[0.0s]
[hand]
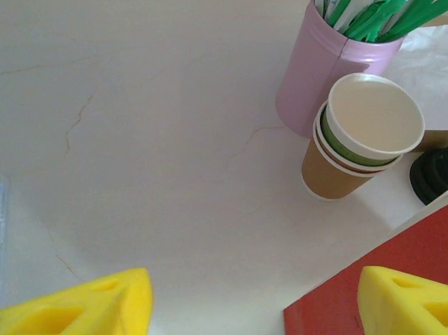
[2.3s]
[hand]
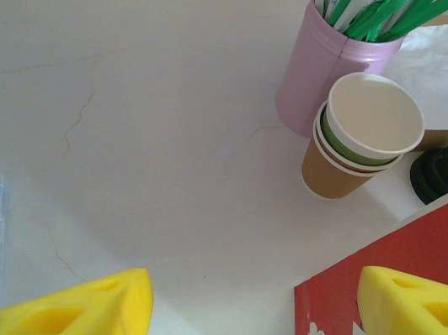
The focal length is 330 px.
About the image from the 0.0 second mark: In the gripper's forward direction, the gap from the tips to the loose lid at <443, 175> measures 278 mm.
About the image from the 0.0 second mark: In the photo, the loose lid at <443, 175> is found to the right of the gripper.
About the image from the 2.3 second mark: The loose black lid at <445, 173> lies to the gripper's right.
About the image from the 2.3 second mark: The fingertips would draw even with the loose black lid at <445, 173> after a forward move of 280 mm.
